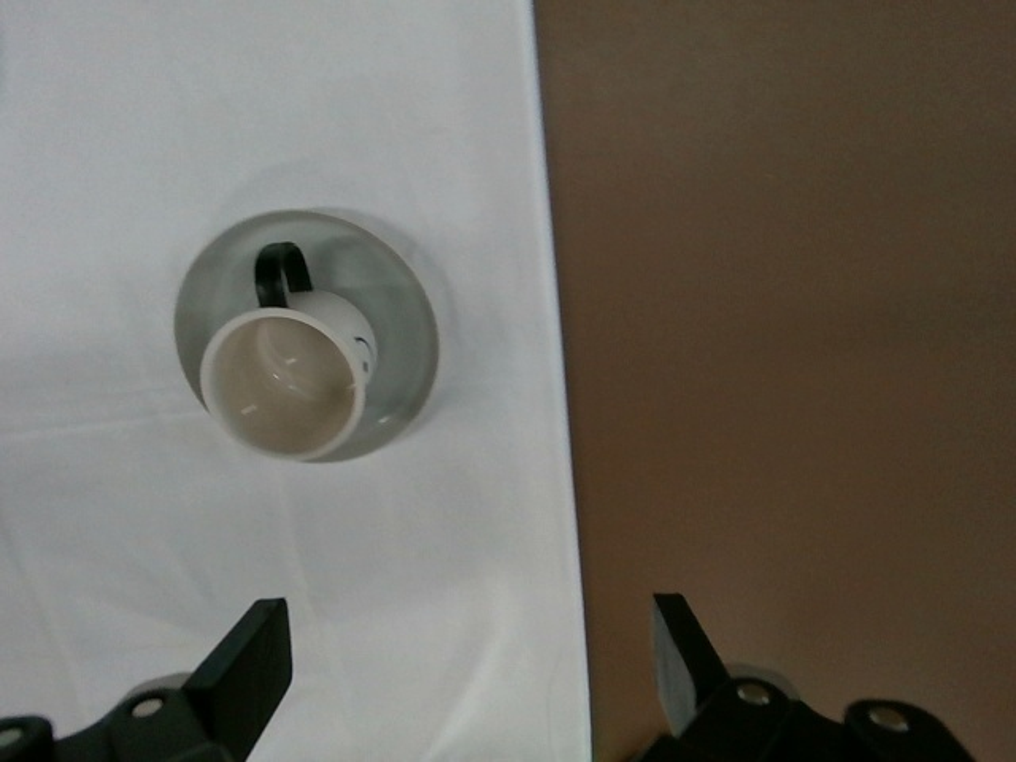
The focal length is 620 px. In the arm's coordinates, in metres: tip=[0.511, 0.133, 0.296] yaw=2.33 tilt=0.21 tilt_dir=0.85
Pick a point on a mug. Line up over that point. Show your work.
Mug: at (288, 369)
Going straight down, the gripper lands at: (484, 332)
Gap right in the picture ≈ -0.145 m
Gap up in the picture ≈ -0.026 m
Picture right, in the arm's axes = (cos(yaw), sin(yaw)) = (cos(2.33), sin(2.33)) = (-0.688, 0.725)
Picture up, in the arm's axes = (-sin(yaw), cos(yaw)) = (-0.725, -0.688)
Move = gap right * picture right + gap up * picture up = -0.145 * (-0.688, 0.725) + (-0.026) * (-0.725, -0.688) = (0.119, -0.087) m
Goal = tip + move = (0.511, 0.133) + (0.119, -0.087) = (0.630, 0.046) m
Distance to move = sqrt(0.119^2 + (-0.087)^2) = 0.147 m
Lined up before moving (within 0.02 m)? 0.147 >= 0.02, so no
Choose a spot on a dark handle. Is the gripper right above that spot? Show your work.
Dark handle: at (280, 261)
Going straight down, the gripper lands at: (484, 332)
Gap right in the picture ≈ -0.116 m
Gap up in the picture ≈ 0.062 m
Picture right, in the arm's axes = (cos(yaw), sin(yaw)) = (cos(2.33), sin(2.33)) = (-0.688, 0.725)
Picture up, in the arm's axes = (-sin(yaw), cos(yaw)) = (-0.725, -0.688)
Move = gap right * picture right + gap up * picture up = -0.116 * (-0.688, 0.725) + 0.062 * (-0.725, -0.688) = (0.035, -0.127) m
Goal = tip + move = (0.511, 0.133) + (0.035, -0.127) = (0.546, 0.006) m
Distance to move = sqrt(0.035^2 + (-0.127)^2) = 0.132 m
Lined up (within 0.02 m)? 0.132 >= 0.02, so no
